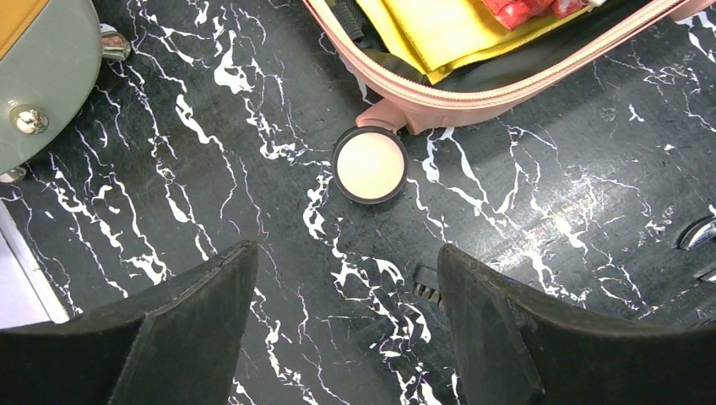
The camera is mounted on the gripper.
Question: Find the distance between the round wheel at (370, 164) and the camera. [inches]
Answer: 9.9 in.

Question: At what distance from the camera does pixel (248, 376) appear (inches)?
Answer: 12.5 in.

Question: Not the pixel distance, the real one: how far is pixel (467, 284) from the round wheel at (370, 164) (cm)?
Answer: 15.1 cm.

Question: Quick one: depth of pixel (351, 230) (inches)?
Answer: 12.1 in.

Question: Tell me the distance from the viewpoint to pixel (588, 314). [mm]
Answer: 79 mm.

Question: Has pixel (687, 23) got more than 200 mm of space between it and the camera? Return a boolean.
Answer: True

